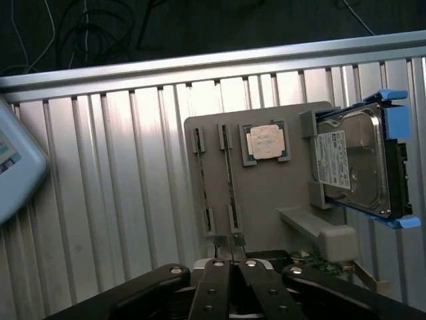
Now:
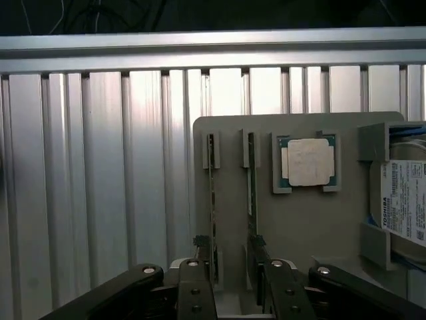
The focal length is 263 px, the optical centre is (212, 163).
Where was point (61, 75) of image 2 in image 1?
[86, 96]
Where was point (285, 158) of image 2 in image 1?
[249, 140]
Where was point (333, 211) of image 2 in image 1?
[287, 175]
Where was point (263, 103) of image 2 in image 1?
[231, 103]
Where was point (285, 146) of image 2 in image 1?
[249, 132]
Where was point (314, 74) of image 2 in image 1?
[266, 79]
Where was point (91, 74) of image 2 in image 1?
[107, 94]
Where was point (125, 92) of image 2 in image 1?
[133, 104]
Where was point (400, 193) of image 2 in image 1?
[324, 155]
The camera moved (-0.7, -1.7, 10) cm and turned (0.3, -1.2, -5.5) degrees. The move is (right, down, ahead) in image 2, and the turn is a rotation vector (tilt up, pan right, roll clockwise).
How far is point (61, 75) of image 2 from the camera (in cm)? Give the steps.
Same point in image 1: (86, 96)
Lens distortion: small
Corrected for the turn = (86, 96) rotated by (-0.3, 1.2, 5.5) degrees = (100, 87)
Disparity in x = 100 - 61 = 39 px
Pixels from centre = 100 - 212 = -112 px
Depth = (focal length * move right - pixels from centre * move ahead) / disparity = (263 * (-0.7) - (-112) * 10) / 39 = (-184.1 - (-1120)) / 39 = 935.9 / 39 = 24.0 cm
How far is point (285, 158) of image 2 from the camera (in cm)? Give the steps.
Same point in image 1: (249, 140)
Lens distortion: small
Corrected for the turn = (249, 140) rotated by (-0.3, 1.2, 5.5) degrees = (257, 145)
Disparity in x = 257 - 285 = -28 px
Pixels from centre = 257 - 212 = 45 px
Depth = (focal length * move right - pixels from centre * move ahead) / disparity = (263 * (-0.7) - 45 * 10) / (-28) = (-184.1 - 450) / (-28) = -634.1 / (-28) = 22.6 cm
